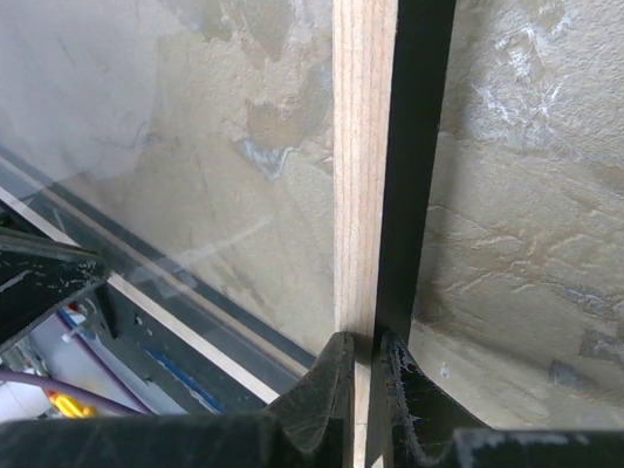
The range from the camera to pixel 12,130 is 32.3 cm.
The front-to-back separation from pixel 567,11 back to pixel 173,215 is 14.9 cm.
The scene depth at pixel 603,328 is 10.9 cm.
From the lens, pixel 393,373 is about 10.4 cm away.
Relative to the camera, pixel 15,250 sits at a depth of 22.8 cm.
